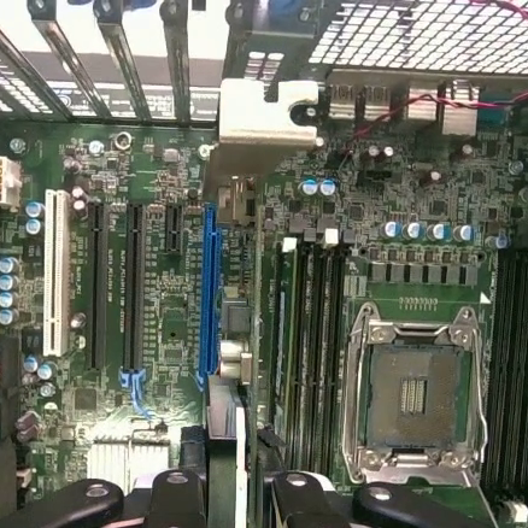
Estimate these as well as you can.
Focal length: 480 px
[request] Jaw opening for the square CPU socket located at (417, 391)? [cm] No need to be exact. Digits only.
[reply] 6
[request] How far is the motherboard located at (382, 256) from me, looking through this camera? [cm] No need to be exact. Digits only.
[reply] 26
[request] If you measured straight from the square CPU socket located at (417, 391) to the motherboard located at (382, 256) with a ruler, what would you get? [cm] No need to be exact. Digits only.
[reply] 8
